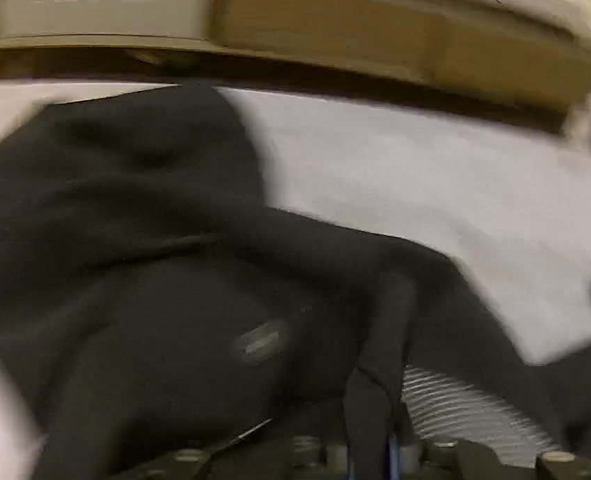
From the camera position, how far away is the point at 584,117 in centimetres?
147.8

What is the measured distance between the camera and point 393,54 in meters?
1.280

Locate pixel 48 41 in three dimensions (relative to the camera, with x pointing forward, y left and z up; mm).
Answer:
(1213, 669, 537)

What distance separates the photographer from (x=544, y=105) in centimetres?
137.0

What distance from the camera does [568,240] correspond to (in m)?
0.354

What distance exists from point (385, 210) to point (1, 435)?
0.841 ft

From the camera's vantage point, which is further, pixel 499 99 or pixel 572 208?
pixel 499 99

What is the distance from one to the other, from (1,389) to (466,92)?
1.383 metres

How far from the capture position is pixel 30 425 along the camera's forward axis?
0.599ft

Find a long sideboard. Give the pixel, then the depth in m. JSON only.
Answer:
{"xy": [298, 14], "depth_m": 1.209}

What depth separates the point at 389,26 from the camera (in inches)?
48.48

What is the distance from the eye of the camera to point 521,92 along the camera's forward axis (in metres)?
1.342

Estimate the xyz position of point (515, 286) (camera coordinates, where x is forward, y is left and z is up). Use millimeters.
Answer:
(304, -137, -27)

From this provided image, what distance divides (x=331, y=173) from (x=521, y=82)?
120.5 centimetres

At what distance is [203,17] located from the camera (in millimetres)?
1219

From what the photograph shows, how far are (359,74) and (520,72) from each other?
44.4 centimetres

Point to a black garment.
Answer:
(138, 252)
